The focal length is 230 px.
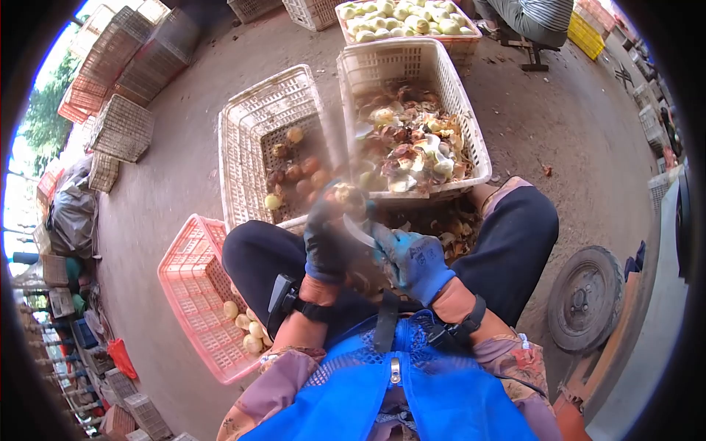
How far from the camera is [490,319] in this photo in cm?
27.0

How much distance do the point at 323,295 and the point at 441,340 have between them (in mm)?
197

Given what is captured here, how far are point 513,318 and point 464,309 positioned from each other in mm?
155

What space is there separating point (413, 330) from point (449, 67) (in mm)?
665

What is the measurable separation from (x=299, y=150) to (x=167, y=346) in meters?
1.27

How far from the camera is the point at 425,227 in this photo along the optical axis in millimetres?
732

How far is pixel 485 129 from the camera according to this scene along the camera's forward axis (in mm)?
698

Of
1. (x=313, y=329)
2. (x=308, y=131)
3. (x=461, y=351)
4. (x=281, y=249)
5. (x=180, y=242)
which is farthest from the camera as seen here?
(x=308, y=131)

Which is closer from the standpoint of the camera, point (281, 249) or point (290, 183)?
point (281, 249)

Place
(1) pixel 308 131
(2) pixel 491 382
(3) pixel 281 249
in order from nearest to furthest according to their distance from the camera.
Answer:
(2) pixel 491 382 < (3) pixel 281 249 < (1) pixel 308 131

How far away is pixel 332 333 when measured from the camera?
373 millimetres

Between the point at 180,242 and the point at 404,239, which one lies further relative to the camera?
the point at 180,242

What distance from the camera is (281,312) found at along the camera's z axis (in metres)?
0.35

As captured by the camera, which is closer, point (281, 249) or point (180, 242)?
point (281, 249)

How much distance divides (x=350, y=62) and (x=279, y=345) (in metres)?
0.80

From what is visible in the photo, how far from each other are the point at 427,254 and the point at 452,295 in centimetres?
7.4

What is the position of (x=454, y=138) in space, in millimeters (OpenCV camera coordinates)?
(276, -227, 517)

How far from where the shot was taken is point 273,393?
0.655 feet

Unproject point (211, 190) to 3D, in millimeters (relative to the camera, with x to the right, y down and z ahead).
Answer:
(-638, -161, 898)

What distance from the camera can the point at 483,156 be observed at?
0.45 m

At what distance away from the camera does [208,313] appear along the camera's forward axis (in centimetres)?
72.5

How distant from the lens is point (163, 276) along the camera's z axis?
615 millimetres

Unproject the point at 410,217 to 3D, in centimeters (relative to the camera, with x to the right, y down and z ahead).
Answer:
(21.1, -2.7, 76.7)
